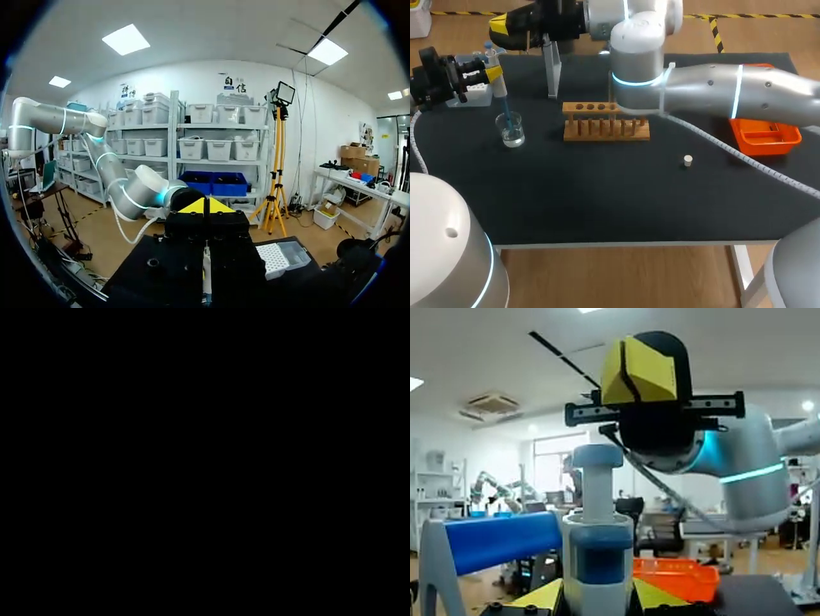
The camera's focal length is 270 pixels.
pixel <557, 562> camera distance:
9.1 feet
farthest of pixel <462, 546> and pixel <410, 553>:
pixel <410, 553>
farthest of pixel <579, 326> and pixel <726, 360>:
pixel <726, 360>
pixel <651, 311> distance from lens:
7.1 feet
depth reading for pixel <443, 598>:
0.7 feet
